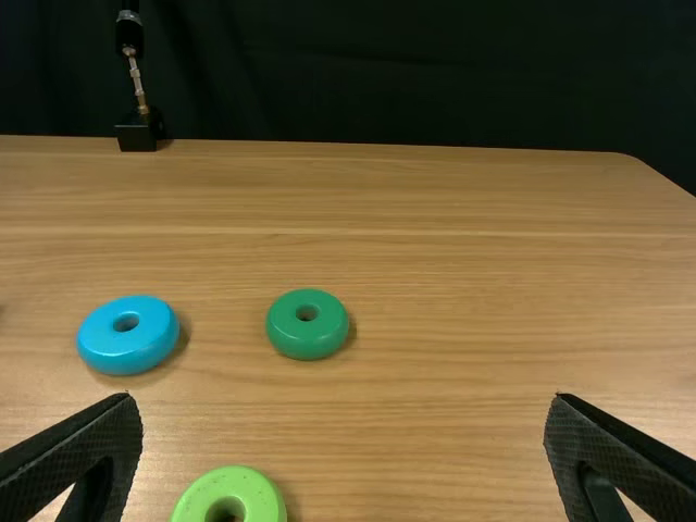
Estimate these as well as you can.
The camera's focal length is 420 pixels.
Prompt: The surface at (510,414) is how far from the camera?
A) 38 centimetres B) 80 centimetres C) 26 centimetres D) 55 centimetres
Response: C) 26 centimetres

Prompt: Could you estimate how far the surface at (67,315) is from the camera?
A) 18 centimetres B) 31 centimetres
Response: B) 31 centimetres

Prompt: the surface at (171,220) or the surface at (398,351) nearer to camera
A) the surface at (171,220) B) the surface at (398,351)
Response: B) the surface at (398,351)

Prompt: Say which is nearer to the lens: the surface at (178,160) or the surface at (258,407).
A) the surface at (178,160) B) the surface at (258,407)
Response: B) the surface at (258,407)

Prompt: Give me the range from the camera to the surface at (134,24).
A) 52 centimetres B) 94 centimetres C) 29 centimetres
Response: A) 52 centimetres

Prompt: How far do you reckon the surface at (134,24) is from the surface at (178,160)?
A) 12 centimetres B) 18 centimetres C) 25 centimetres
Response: B) 18 centimetres

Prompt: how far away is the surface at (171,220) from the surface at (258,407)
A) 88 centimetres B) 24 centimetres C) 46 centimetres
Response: B) 24 centimetres

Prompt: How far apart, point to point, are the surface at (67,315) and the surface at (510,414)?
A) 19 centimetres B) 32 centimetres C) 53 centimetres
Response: B) 32 centimetres

